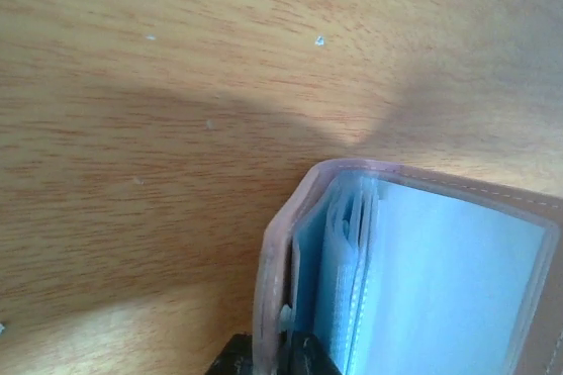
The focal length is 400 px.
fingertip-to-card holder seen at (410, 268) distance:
2 inches.
